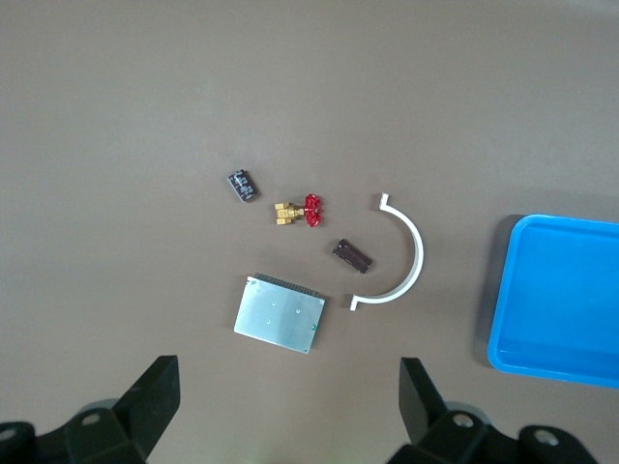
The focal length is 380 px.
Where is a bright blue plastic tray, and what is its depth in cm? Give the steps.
Location: (555, 326)
Edge pixels: (552, 378), (572, 219)
Size in pixels = sqrt((572 - 552)^2 + (378 - 219)^2) = 160 px
Real size ≈ 26.0 cm
Depth = focal length * real size / size in pixels = 380 * 26.0 / 160 = 61.8 cm
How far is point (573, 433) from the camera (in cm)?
64.9
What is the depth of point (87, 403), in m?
0.691
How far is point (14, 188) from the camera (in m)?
0.642
